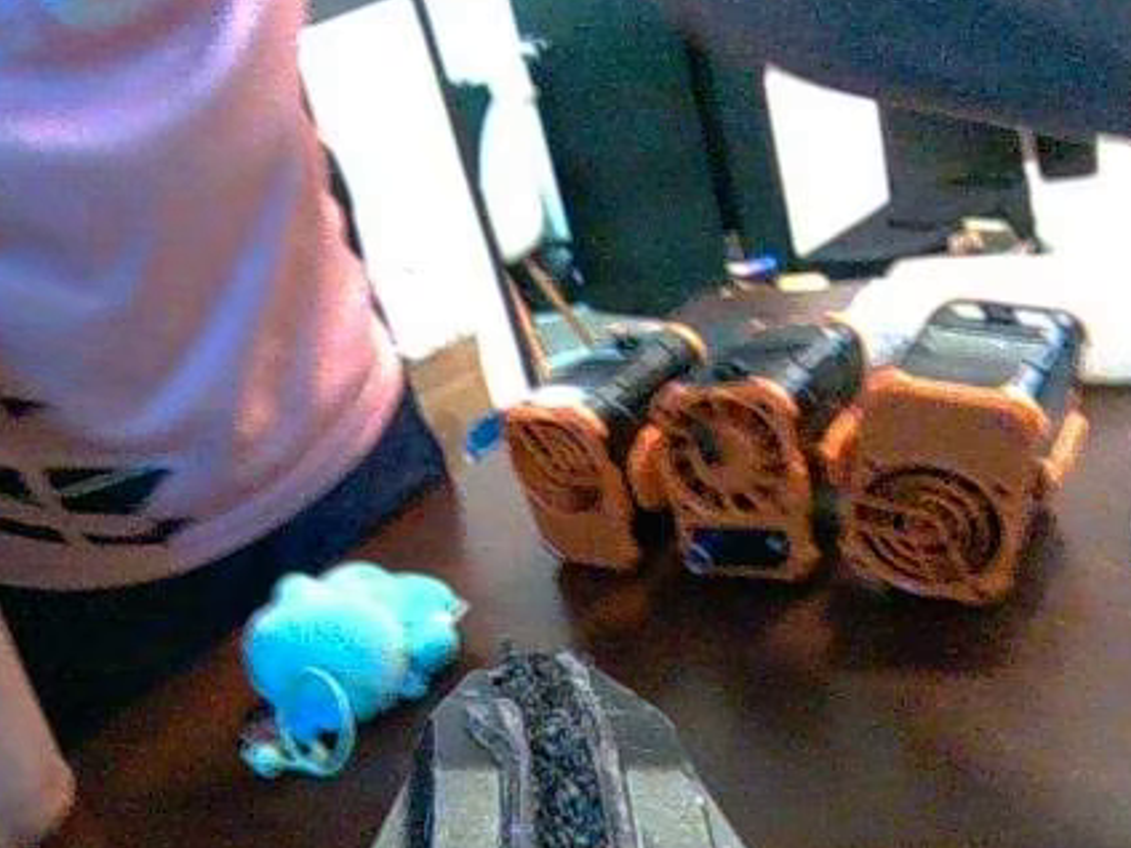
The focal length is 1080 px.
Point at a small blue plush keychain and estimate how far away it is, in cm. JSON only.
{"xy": [345, 646], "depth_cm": 45.4}
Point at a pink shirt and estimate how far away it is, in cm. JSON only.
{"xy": [81, 236], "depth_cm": 44.2}
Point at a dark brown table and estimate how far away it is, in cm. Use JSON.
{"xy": [1065, 742], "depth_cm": 32.6}
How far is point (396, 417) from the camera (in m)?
0.663
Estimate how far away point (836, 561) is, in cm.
44.8
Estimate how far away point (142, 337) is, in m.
0.494
